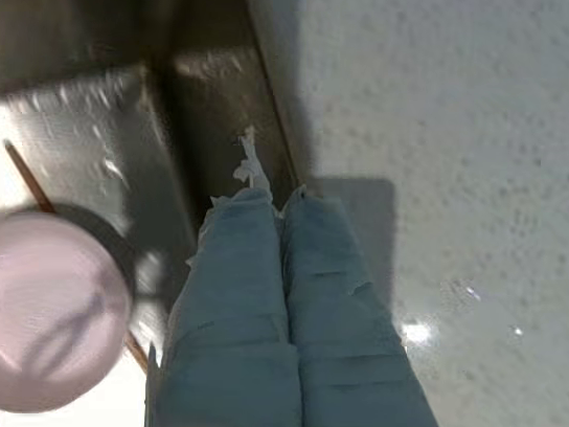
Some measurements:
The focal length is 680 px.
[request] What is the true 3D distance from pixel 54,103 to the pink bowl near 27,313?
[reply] About 13.9cm.
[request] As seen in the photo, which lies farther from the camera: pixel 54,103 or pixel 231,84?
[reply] Pixel 54,103.
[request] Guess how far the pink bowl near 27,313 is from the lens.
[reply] About 40.9cm.
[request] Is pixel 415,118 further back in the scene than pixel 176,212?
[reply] Nope.
